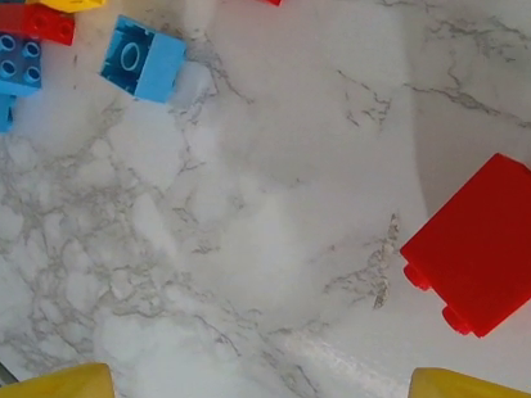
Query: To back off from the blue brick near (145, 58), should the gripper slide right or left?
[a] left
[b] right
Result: b
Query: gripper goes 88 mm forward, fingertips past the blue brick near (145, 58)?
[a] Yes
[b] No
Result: b
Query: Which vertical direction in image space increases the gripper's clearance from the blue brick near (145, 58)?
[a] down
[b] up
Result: a
